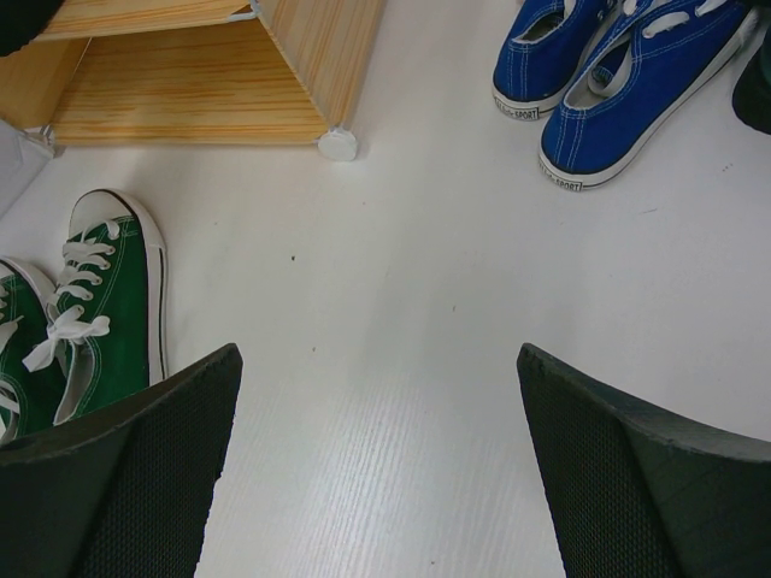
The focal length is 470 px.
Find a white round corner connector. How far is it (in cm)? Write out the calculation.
Pixel: (339, 145)
Edges: (318, 144), (358, 144)
Size in pixels = 358 - 318 = 40 px
Actual size ≈ 3.7 cm
Depth = focal length · actual size / size in pixels = 470 · 3.7 / 40 = 43.5 cm
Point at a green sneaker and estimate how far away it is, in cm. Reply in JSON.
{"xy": [105, 310], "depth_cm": 40.2}
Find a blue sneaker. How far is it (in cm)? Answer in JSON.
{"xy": [663, 48], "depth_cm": 33.7}
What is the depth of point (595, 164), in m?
0.343
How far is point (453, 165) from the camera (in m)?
0.413
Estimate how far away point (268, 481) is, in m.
0.364
